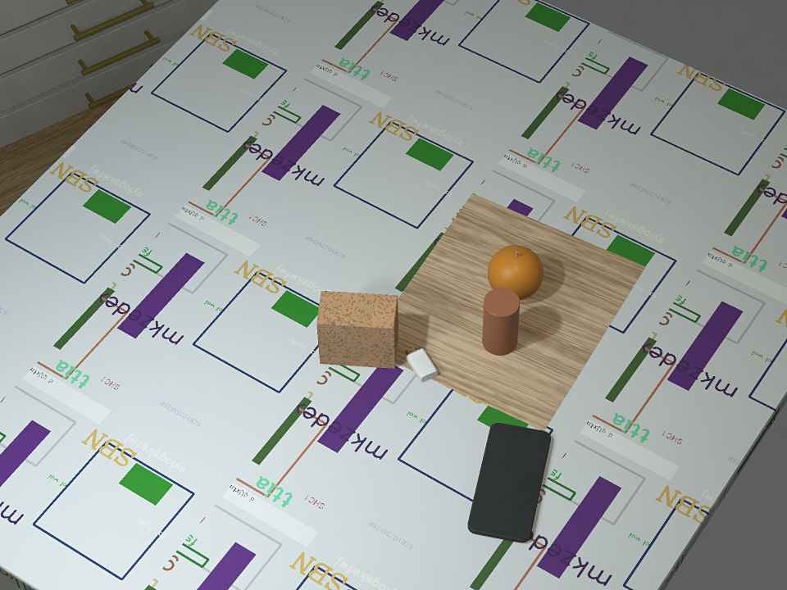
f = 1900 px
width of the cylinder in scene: 0.04 m
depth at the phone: 2.28 m
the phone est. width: 0.07 m
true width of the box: 0.10 m
